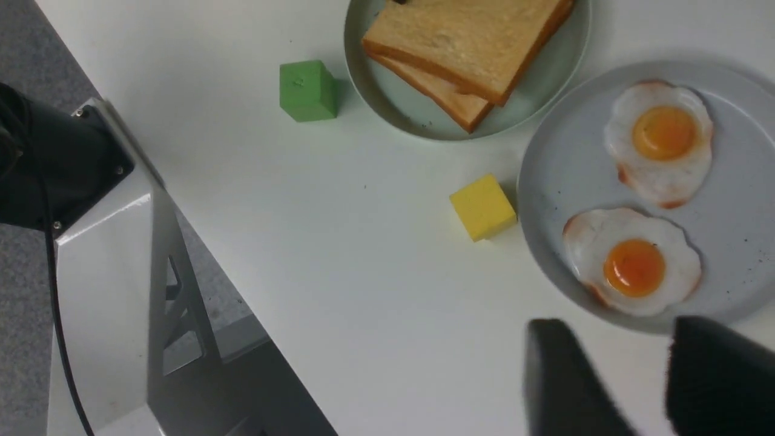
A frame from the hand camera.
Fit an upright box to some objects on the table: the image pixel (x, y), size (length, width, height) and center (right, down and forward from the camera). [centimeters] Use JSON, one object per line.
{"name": "green cube", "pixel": [307, 89], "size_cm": [4.0, 3.9, 3.7], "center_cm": [-6.1, -10.0, 45.2]}

